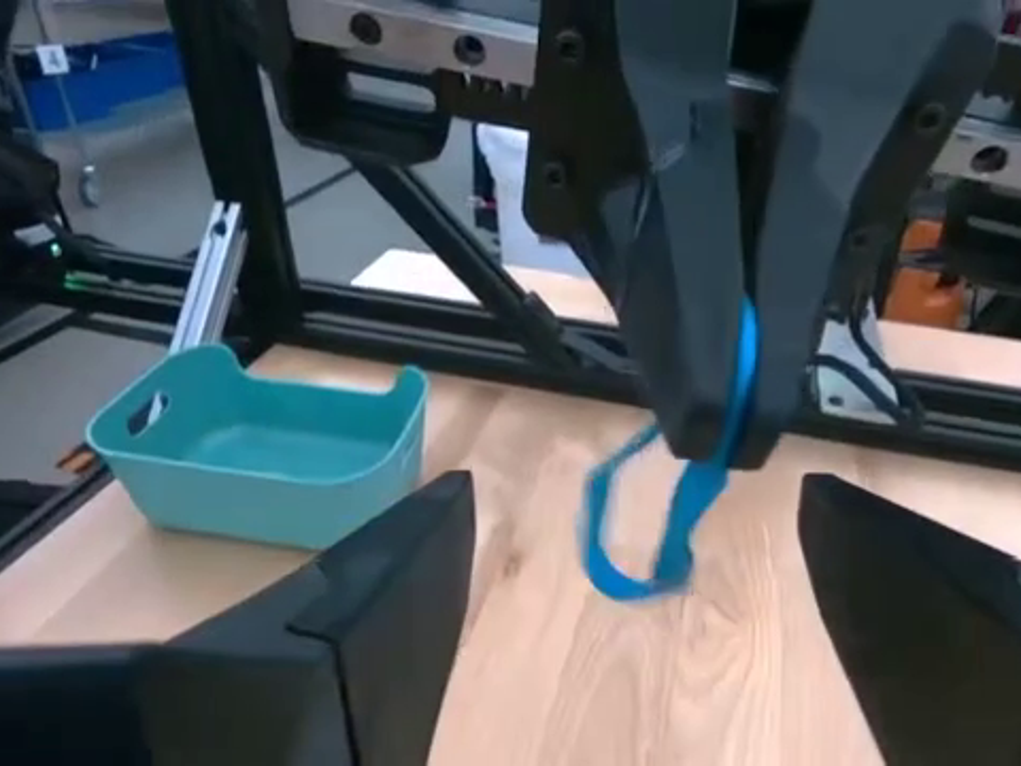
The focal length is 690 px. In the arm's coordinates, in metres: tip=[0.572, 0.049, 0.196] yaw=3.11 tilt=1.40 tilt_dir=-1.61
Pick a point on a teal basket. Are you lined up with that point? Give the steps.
Teal basket: pixel (271, 477)
Where the gripper would land if it went straight down: (642, 504)
Gap right in the image ≈ -0.143 m
Gap up in the image ≈ 0.161 m
Image right, in the arm's axes = (cos(yaw), sin(yaw)) = (cos(3.11), sin(3.11)) = (-1.000, 0.032)
Image up, in the arm's axes = (-sin(yaw), cos(yaw)) = (-0.032, -1.000)
Move = gap right × image right + gap up × image up = -0.143 × (-1.000, 0.032) + 0.161 × (-0.032, -1.000) = (0.138, -0.166) m
Target = tip + move = (0.572, 0.049) + (0.138, -0.166) = (0.710, -0.117) m
Distance to move = √(0.138² + (-0.166)²) = 0.216 m
Lined up (within 0.02 m)? 0.216 ≥ 0.02, so no
